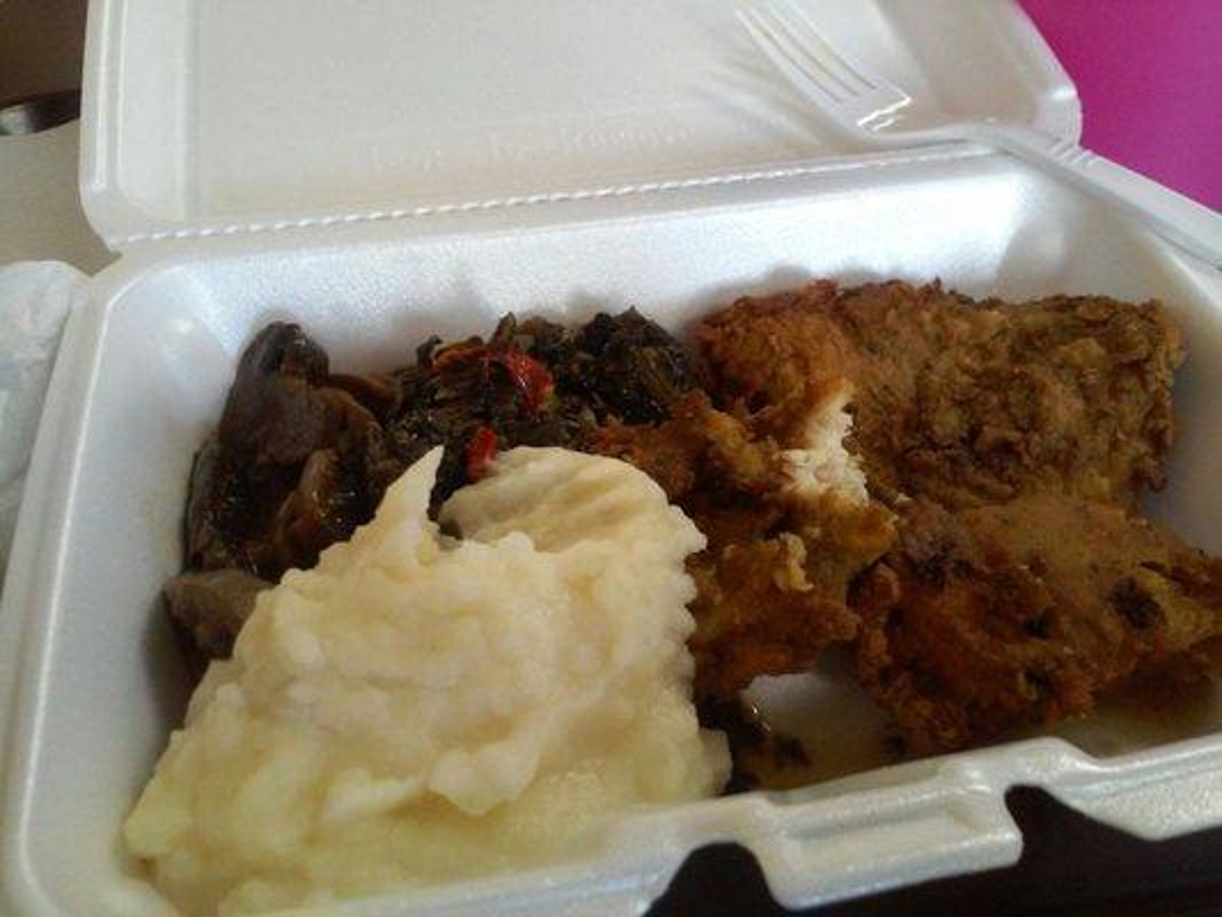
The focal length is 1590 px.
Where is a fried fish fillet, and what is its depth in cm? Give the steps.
Location: (964, 388)
Edges: (702, 351), (1170, 416)
Apparent span = √((1170 − 702)² + (416 − 351)²) = 472 px
Physical span ≈ 10.5 cm
Depth = focal length × physical span / apparent span = 1590 × 10.5 / 472 = 35.4 cm
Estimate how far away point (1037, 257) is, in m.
0.40
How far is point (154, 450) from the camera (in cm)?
33.2
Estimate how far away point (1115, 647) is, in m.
0.30
